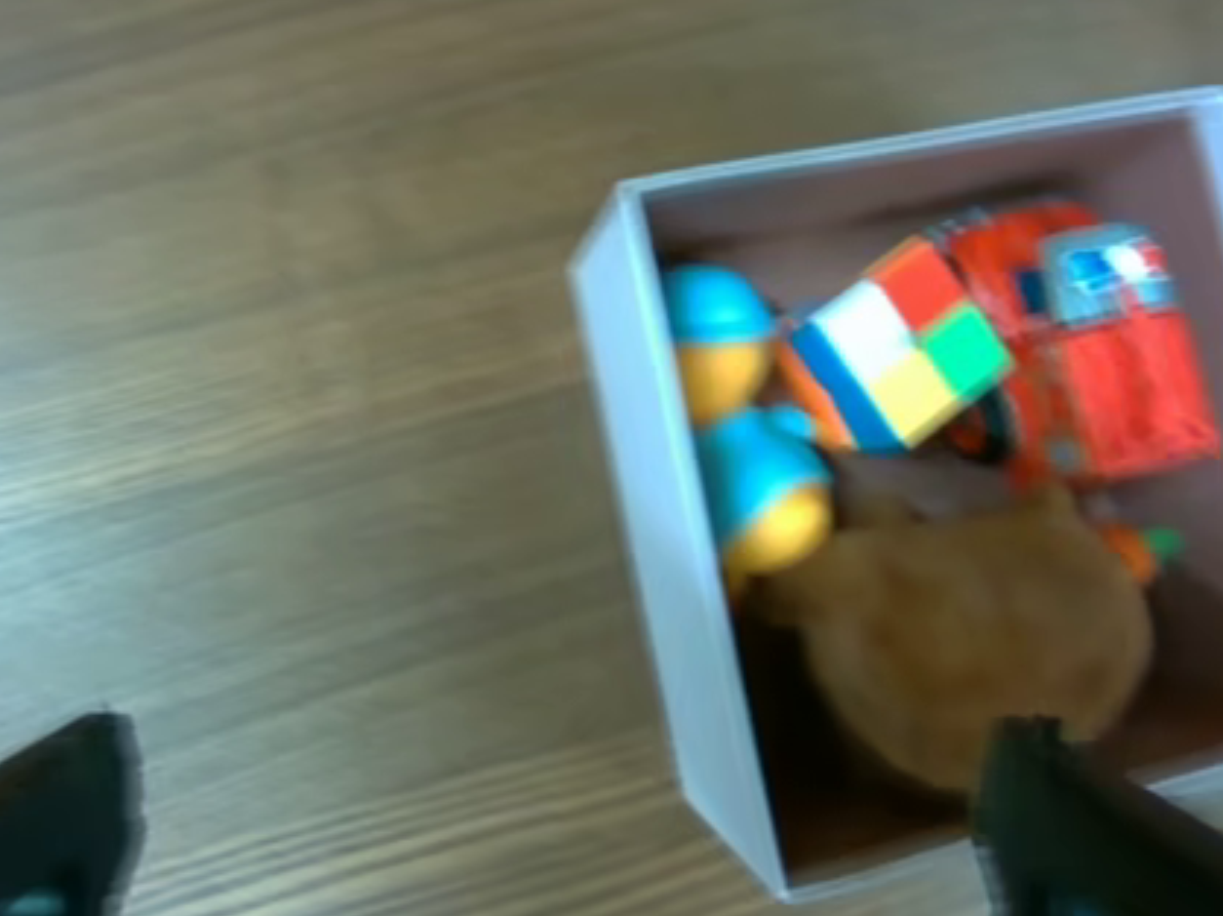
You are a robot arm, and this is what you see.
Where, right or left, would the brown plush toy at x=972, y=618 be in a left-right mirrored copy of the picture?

left

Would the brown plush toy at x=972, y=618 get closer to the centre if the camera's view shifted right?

yes

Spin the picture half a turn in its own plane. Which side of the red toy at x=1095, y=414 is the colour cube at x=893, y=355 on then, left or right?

right

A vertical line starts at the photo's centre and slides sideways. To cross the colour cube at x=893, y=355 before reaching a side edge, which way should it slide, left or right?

right

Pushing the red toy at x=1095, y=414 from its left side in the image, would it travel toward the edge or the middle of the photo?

the edge

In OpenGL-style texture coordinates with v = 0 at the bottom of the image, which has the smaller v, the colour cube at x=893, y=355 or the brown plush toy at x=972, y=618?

the brown plush toy

